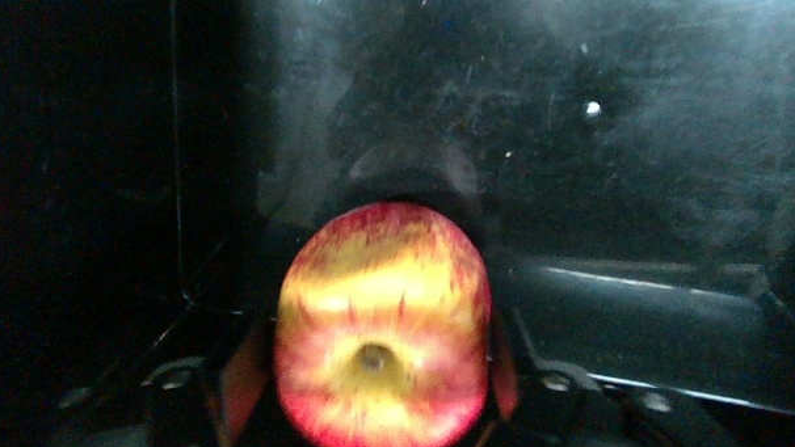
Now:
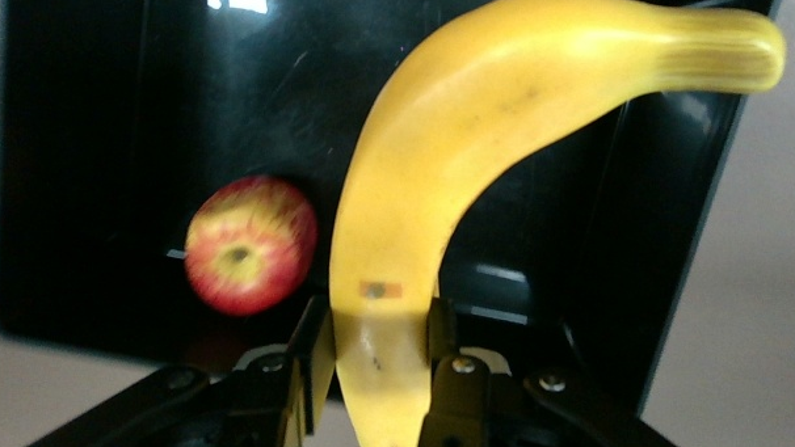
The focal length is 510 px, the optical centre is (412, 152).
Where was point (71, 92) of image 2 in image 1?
[30, 93]
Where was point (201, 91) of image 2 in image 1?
[274, 64]
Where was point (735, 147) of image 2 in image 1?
out of view
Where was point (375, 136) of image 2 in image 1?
moved
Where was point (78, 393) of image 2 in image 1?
out of view
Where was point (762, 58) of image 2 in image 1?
out of view
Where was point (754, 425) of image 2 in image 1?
out of view
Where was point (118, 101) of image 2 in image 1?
[135, 93]
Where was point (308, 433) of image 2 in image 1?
on the gripper
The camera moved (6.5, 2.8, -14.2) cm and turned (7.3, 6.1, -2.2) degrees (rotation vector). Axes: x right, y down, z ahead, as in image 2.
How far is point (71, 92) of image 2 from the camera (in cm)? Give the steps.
Same point in image 1: (30, 93)
Lens distortion: small
With the camera's turn undone = (30, 93) rotated by (-7.3, -6.1, 2.2) degrees = (-57, 139)
Disparity in x = -57 - 71 = -128 px
Pixels from centre = -57 - 412 = -469 px
Depth = (focal length * move right - pixels from centre * move ahead) / disparity = (510 * 6.5 - (-469) * (-14.2)) / (-128) = (3315 - 6659.8) / (-128) = -3344.8 / (-128) = 26.1 cm
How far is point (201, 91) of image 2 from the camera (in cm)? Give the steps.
Same point in image 1: (274, 64)
Lens distortion: small
With the camera's turn undone = (274, 64) rotated by (-7.3, -6.1, 2.2) degrees = (219, 122)
Disparity in y = 122 - 91 = 31 px
Pixels from centre = 122 - 152 = -30 px
Depth = (focal length * move down - pixels from centre * move ahead) / disparity = (510 * 2.8 - (-30) * (-14.2)) / 31 = (1428 - 426) / 31 = 1002 / 31 = 32.3 cm
